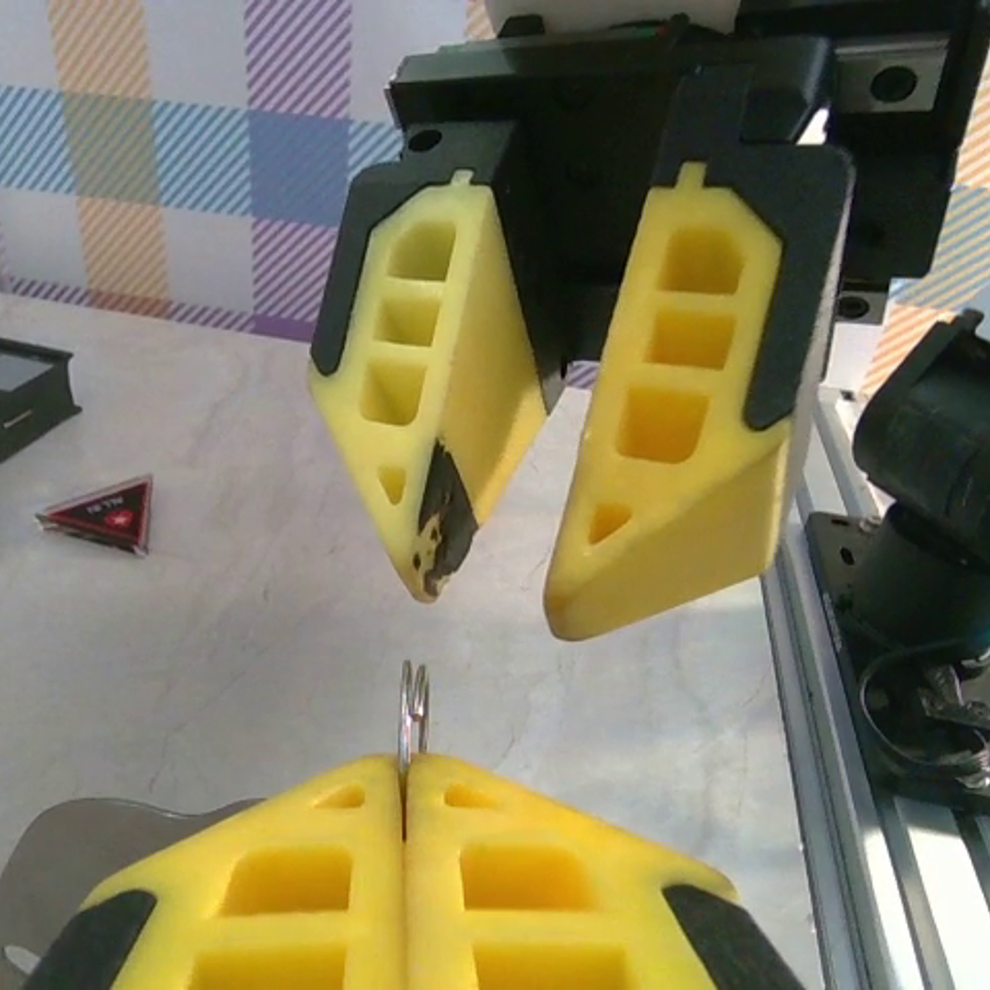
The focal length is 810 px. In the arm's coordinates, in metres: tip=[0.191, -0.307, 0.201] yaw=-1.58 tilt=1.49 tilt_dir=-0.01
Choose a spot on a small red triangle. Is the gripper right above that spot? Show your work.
Small red triangle: pixel (104, 514)
Going straight down, the gripper lands: below the image
Gap right in the image ≈ -0.154 m
Gap up in the image ≈ 0.310 m
Image right, in the arm's axes = (cos(yaw), sin(yaw)) = (cos(-1.58), sin(-1.58)) = (-0.009, -1.000)
Image up, in the arm's axes = (-sin(yaw), cos(yaw)) = (1.000, -0.009)
Move = gap right × image right + gap up × image up = -0.154 × (-0.009, -1.000) + 0.310 × (1.000, -0.009) = (0.311, 0.151) m
Goal = tip + move = (0.191, -0.307) + (0.311, 0.151) = (0.502, -0.156) m
Length of the move = √(0.311² + 0.151²) = 0.346 m
Lined up (within 0.02 m)? 0.346 ≥ 0.02, so no
